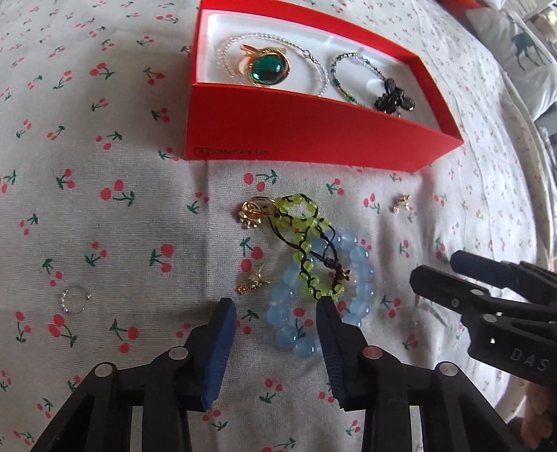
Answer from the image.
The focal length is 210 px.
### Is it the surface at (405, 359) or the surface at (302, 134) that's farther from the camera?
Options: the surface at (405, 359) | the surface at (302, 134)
the surface at (405, 359)

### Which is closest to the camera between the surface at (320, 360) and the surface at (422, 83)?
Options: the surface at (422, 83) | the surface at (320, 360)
the surface at (320, 360)

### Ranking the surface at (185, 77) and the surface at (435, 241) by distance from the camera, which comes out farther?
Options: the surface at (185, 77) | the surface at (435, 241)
the surface at (435, 241)

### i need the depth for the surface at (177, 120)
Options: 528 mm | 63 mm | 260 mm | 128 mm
128 mm

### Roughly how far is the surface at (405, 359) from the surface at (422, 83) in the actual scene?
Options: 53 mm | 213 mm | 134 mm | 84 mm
213 mm

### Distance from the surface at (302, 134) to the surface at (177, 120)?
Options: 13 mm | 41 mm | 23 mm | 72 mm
72 mm

